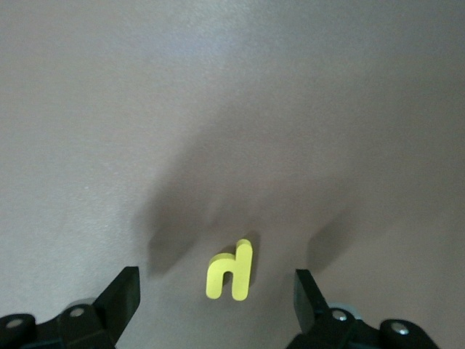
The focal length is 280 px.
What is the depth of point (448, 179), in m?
0.15
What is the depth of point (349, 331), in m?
0.10
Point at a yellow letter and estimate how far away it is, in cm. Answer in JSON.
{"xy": [223, 263], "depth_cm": 14.8}
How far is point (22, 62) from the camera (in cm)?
13.5
